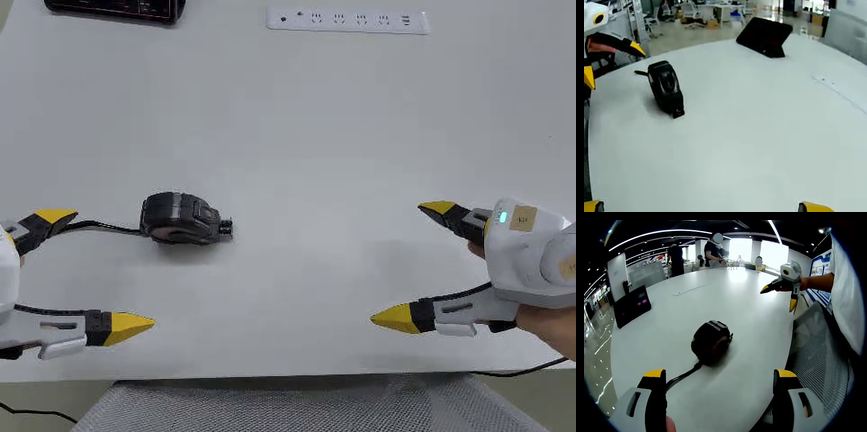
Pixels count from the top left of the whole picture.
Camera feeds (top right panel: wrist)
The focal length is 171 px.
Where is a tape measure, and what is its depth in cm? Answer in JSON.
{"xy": [666, 86], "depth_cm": 30.4}
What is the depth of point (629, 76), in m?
0.493
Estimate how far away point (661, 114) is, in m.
0.326
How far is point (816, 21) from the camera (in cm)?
385.6
